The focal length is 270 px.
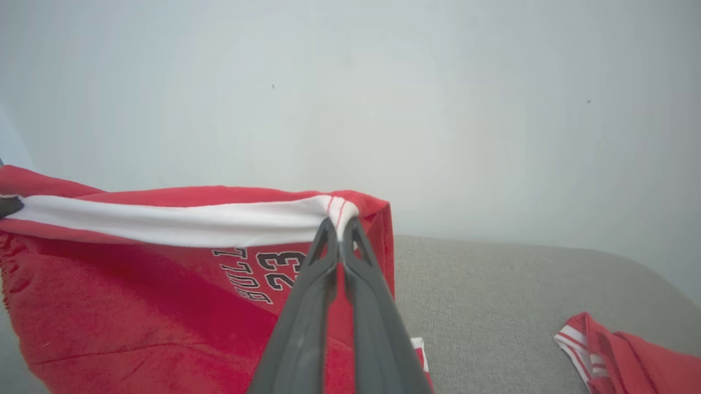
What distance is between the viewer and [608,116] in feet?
1.33

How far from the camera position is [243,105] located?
0.55m

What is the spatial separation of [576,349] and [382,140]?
0.40 metres

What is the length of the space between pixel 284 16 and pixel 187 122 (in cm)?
32.4

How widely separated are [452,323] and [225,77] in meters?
0.58

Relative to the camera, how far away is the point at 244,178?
61.7 cm

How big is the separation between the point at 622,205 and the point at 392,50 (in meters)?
0.48

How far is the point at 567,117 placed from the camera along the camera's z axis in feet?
1.38

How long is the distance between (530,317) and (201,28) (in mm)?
704

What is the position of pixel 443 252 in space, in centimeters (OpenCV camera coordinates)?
(13.4, 8.3, 38.7)

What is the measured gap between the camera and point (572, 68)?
0.40m

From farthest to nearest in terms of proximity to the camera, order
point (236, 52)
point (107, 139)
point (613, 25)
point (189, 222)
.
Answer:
point (107, 139), point (236, 52), point (613, 25), point (189, 222)

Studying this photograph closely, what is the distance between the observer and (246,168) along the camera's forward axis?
0.61 meters

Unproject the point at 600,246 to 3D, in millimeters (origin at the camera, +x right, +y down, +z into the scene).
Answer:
(459, 95, 482)

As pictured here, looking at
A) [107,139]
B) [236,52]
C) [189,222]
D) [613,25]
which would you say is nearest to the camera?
[189,222]

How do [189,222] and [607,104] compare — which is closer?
[189,222]

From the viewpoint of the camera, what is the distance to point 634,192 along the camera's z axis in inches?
17.19

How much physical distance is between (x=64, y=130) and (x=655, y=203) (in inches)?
53.42

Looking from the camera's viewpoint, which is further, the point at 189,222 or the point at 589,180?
the point at 589,180

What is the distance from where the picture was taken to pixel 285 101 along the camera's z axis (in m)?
0.53

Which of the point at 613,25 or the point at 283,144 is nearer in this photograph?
the point at 613,25

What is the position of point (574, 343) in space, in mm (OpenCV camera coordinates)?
(202, 135, 234)

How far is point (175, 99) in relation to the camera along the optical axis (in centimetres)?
58.8
